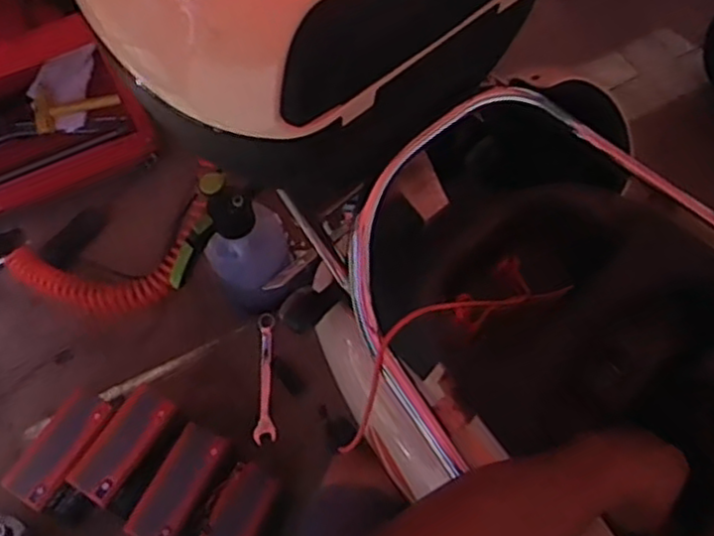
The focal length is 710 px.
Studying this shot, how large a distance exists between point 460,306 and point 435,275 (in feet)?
0.247

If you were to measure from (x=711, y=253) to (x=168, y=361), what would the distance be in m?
0.956

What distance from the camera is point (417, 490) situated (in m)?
0.626

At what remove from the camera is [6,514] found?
1121 millimetres

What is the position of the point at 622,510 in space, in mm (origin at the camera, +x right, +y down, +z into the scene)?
(182, 166, 489)

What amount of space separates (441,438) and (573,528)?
0.411 feet

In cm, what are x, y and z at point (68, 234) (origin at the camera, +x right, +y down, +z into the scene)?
(-55.9, -6.5, 138.8)

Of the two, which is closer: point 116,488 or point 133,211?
point 116,488

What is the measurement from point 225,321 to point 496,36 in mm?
850

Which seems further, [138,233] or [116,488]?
[138,233]

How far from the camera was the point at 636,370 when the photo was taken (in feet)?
2.260

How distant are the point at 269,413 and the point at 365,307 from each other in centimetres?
72.8

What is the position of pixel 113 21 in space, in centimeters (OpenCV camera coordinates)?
(-16.7, -16.9, 49.0)

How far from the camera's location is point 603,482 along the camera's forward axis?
0.477m

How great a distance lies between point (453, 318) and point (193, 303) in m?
0.813

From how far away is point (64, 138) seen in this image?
1443 millimetres

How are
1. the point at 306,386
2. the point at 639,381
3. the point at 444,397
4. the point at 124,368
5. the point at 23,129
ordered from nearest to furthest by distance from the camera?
the point at 444,397
the point at 639,381
the point at 306,386
the point at 124,368
the point at 23,129

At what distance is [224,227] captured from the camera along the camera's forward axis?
45.02 inches

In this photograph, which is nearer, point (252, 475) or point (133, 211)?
point (252, 475)

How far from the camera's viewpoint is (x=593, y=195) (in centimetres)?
61.2

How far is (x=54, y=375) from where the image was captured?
1.269 meters

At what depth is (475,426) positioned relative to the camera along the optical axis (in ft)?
1.838

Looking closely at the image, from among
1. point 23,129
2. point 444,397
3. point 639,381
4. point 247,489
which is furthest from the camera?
point 23,129
